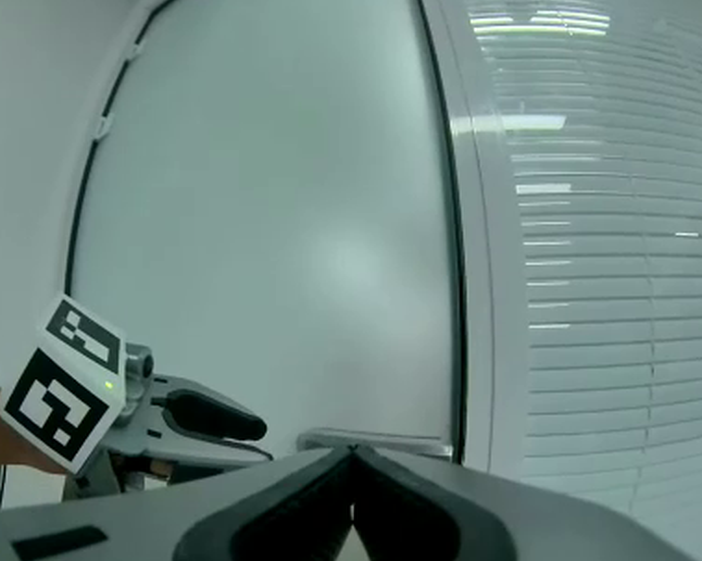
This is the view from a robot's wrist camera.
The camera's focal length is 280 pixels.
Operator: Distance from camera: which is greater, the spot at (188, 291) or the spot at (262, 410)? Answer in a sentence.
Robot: Depth comparison of the spot at (188, 291) and the spot at (262, 410): the farther is the spot at (188, 291).
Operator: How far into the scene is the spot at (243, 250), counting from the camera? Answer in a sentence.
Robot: Seen from the camera, the spot at (243, 250) lies at a depth of 36.4 cm.
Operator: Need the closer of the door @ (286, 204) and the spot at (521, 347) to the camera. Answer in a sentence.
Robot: Comparing how far the door @ (286, 204) and the spot at (521, 347) are from the camera, the nearer is the spot at (521, 347).
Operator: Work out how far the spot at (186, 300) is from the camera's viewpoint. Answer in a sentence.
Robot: The spot at (186, 300) appears at a camera distance of 39.0 cm.
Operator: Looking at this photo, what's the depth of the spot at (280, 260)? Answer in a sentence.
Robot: From the viewpoint of this photo, the spot at (280, 260) is 34.2 cm away.
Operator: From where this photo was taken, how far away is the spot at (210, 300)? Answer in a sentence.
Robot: In this image, the depth of the spot at (210, 300) is roughly 37.2 cm.
